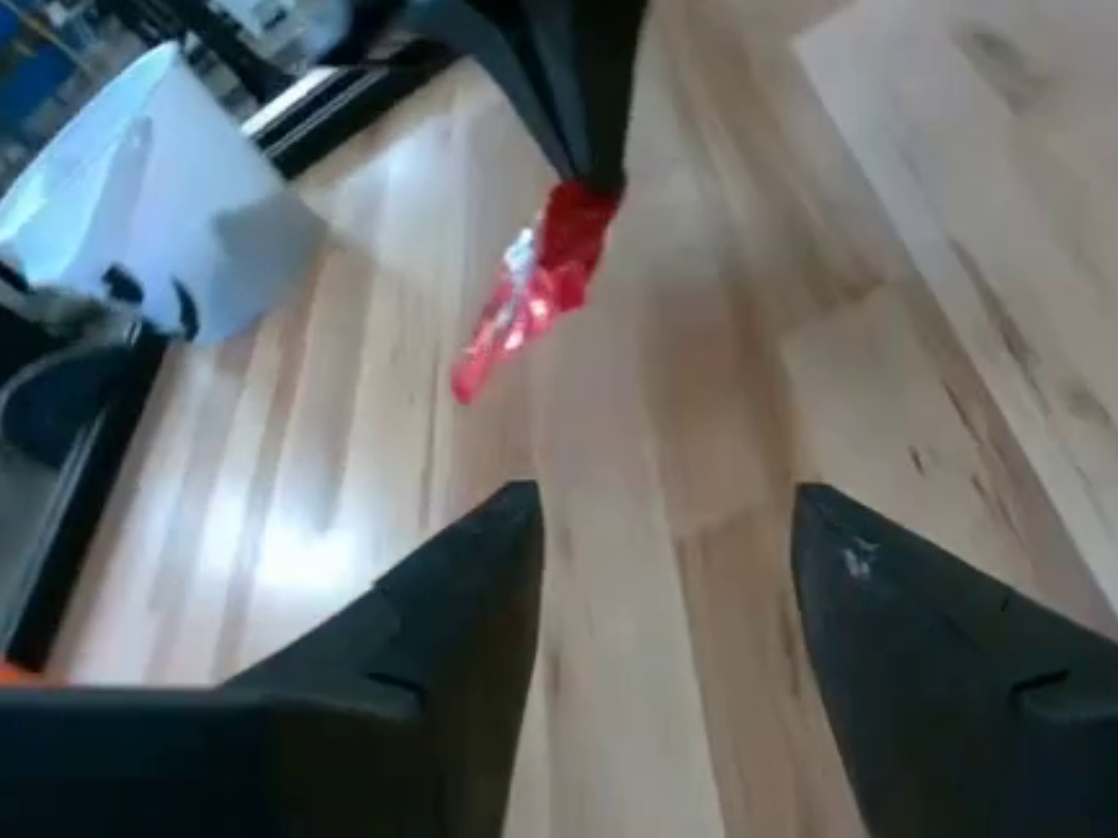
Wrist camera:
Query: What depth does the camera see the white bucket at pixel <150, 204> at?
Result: ~40.2 centimeters.
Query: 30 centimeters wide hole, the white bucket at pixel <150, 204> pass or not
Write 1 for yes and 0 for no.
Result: 1
